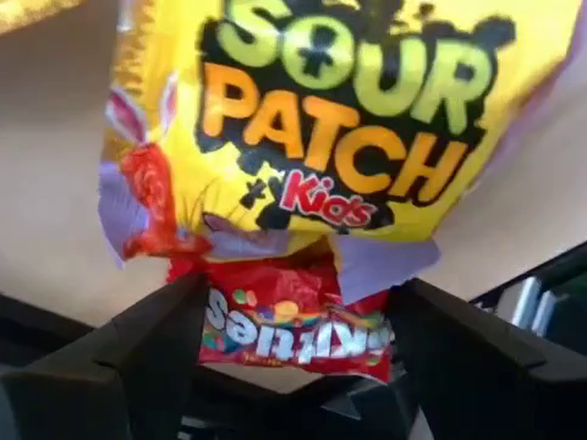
Question: Which is nearer to bumping into the top border of the picture: the red candy packet at (292, 329) or the yellow packet at (362, 110)?
Answer: the yellow packet

Question: Moving the yellow packet at (362, 110) and the red candy packet at (292, 329) only sideways so that one eclipses the other as seen from the camera, which does the eclipsing, the yellow packet at (362, 110) or the red candy packet at (292, 329)?
Answer: the yellow packet

Question: If the red candy packet at (292, 329) and the yellow packet at (362, 110) were slid sideways until both sat on one line of sight from the camera, which would be hidden behind the other, the red candy packet at (292, 329) or the yellow packet at (362, 110)?
Answer: the red candy packet

